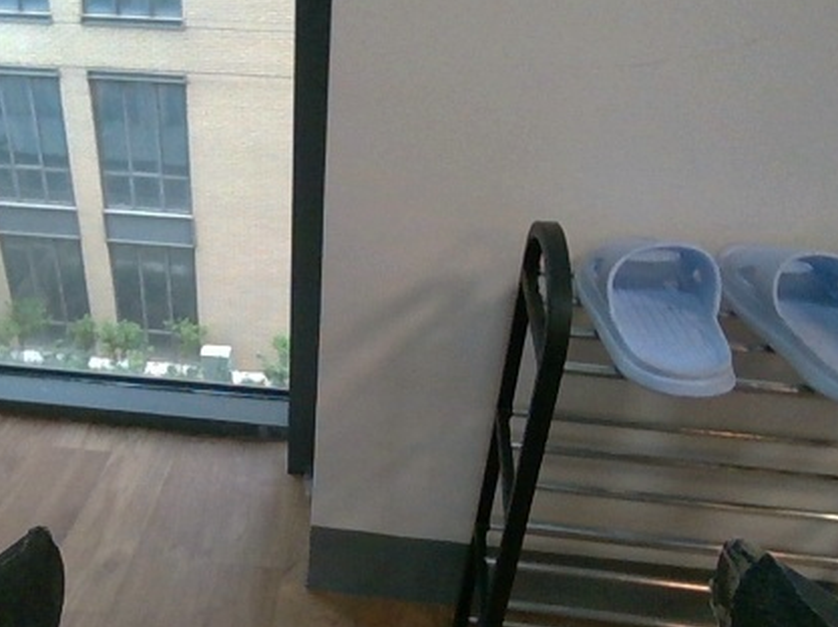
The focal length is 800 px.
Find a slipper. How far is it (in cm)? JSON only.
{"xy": [652, 292], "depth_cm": 62.5}
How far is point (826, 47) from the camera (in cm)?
60.3
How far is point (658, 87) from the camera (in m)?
0.637
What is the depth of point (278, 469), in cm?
124.9
